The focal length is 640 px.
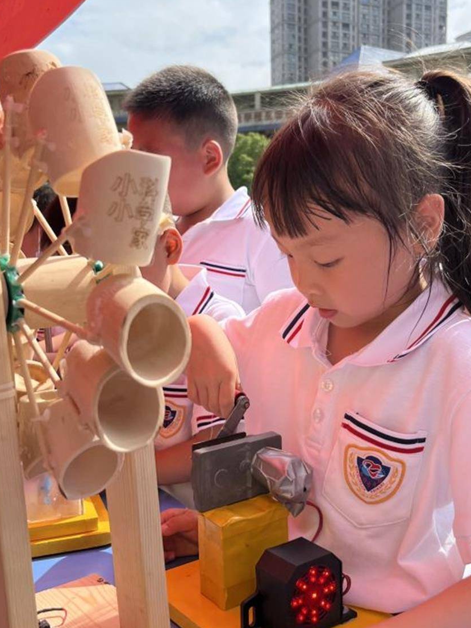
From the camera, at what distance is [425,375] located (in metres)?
0.79

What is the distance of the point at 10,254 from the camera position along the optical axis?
55 cm

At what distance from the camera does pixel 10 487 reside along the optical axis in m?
0.53

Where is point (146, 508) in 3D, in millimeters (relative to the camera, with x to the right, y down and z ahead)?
(-85, 185, 603)

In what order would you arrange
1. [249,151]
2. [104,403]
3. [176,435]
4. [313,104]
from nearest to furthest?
[104,403] → [313,104] → [176,435] → [249,151]

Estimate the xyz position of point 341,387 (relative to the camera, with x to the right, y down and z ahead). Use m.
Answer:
(0.14, 0.10, 0.87)

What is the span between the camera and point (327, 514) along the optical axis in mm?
837

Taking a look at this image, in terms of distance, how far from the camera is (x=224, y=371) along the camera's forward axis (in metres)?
0.96

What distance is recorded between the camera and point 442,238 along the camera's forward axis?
83cm

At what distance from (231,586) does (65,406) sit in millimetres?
389

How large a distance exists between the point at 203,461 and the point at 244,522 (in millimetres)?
87

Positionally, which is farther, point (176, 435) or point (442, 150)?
point (176, 435)

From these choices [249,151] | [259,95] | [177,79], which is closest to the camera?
[177,79]

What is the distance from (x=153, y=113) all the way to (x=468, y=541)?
146cm

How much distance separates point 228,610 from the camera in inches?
29.6

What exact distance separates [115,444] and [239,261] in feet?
4.74

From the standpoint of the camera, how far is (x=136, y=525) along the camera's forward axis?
604 millimetres

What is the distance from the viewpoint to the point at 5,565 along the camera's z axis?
0.54 m

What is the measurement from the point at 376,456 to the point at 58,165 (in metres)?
0.53

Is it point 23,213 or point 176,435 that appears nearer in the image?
point 23,213

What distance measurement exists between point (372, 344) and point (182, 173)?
3.71ft

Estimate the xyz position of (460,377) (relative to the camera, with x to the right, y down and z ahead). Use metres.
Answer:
(0.27, 0.07, 0.75)

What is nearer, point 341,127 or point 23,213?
point 23,213
